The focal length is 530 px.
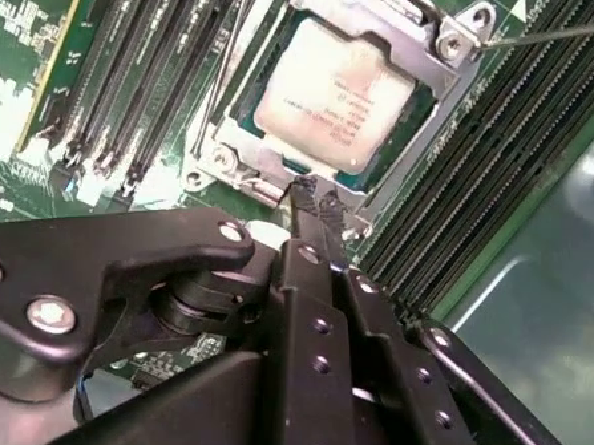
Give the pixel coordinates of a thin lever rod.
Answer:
[585, 28]

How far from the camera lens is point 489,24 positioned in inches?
7.04

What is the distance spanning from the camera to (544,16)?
0.179 meters

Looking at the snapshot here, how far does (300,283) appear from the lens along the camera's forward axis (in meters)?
0.108

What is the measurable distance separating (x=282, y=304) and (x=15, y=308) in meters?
0.045

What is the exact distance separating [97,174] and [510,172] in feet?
0.478

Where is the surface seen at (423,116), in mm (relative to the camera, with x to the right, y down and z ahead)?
(43, -36, 187)

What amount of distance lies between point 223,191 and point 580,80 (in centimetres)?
12.8

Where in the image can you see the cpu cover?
(423,24)

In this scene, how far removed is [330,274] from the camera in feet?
0.399

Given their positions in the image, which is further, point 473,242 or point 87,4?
point 473,242

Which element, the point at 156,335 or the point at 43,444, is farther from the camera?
the point at 156,335

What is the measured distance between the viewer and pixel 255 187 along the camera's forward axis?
187mm

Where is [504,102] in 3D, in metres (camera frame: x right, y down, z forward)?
(0.072, -0.041, 0.190)

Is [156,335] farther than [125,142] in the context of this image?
No

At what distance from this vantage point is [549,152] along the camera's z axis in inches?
7.74

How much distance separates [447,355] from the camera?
0.113m

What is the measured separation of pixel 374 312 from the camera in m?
0.115
